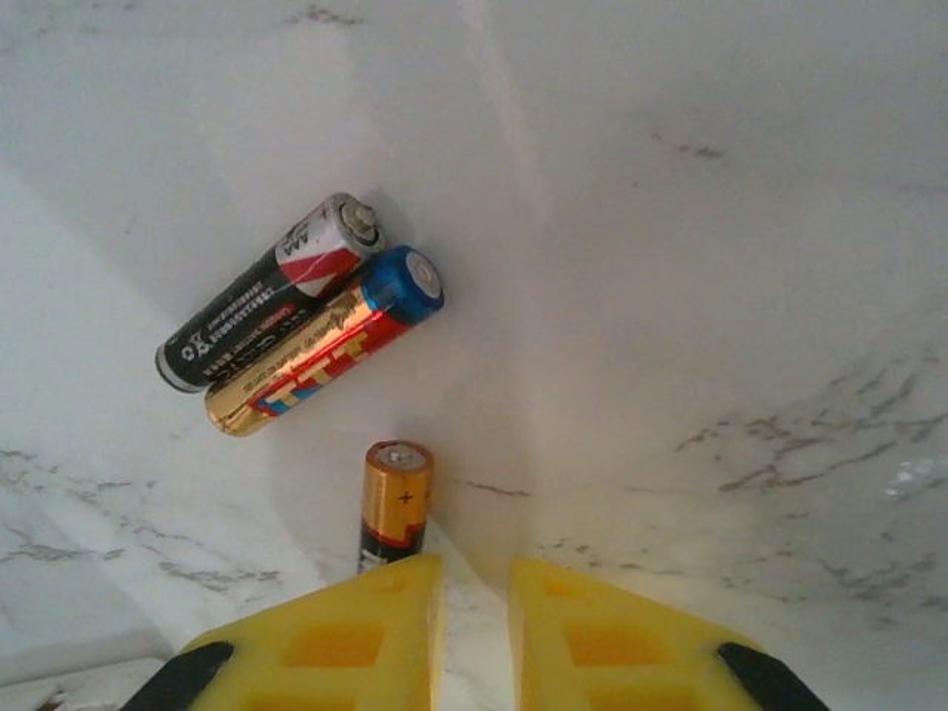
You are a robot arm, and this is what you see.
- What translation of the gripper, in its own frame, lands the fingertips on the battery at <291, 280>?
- 2.5 centimeters left, 4.9 centimeters up, 0.6 centimeters forward.
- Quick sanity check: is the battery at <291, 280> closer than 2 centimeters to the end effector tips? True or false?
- False.
